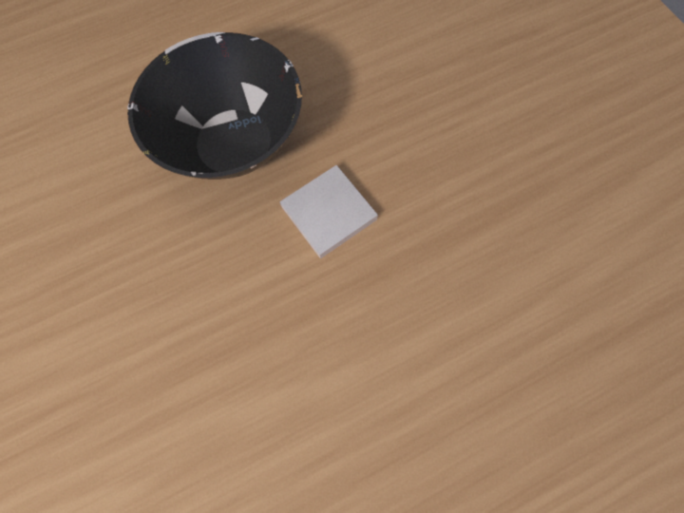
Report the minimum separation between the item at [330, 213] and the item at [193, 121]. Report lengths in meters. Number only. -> 0.026
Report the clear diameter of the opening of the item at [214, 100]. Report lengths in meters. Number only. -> 0.104
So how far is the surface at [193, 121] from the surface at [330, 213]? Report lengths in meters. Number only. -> 0.122
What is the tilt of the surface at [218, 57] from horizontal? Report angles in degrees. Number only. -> 62
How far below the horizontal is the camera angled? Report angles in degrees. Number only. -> 71
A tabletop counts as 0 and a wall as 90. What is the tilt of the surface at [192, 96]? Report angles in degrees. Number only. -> 59
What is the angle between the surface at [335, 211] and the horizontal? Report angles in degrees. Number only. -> 0
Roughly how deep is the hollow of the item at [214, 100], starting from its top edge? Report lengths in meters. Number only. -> 0.044
